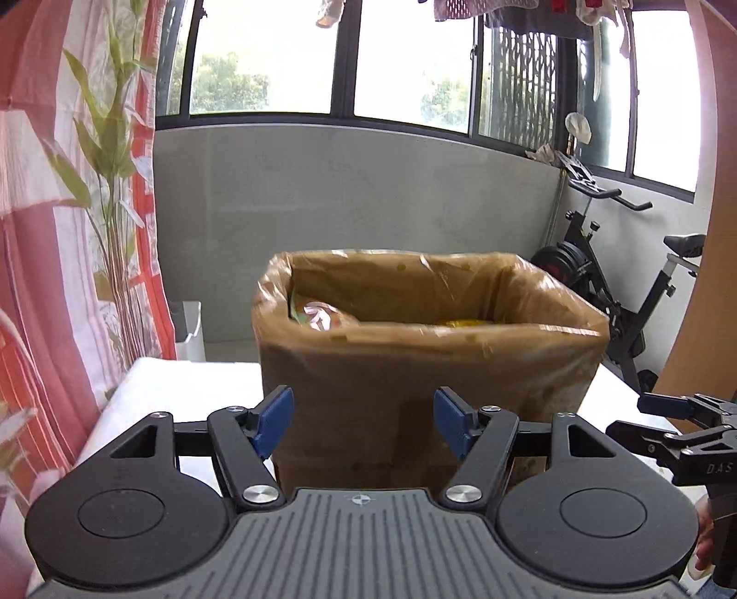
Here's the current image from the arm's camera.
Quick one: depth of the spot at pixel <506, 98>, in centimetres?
About 166.3 centimetres
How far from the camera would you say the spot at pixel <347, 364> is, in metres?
About 0.219 metres
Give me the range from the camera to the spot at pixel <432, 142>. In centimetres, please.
About 146.9 centimetres
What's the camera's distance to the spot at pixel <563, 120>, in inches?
About 68.1 inches
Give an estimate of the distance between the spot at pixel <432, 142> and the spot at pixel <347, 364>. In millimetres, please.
About 1542 millimetres
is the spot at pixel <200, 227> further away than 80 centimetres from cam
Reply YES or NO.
YES
